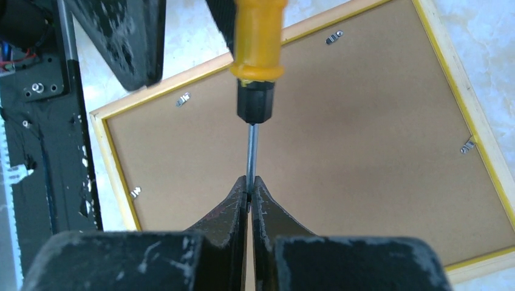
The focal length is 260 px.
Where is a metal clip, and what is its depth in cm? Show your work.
Pixel: (338, 33)
Opposite edges: (326, 43), (342, 31)
Apparent size = sqrt((342 - 326)^2 + (43 - 31)^2) = 20 px
Physical size ≈ 2.4 cm
Distance from the camera = focal length * physical size / apparent size = 260 * 2.4 / 20 = 31.2 cm
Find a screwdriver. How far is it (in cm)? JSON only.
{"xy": [256, 69], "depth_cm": 8.3}
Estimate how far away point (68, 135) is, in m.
0.360
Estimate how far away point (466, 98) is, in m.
0.296
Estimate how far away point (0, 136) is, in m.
0.369
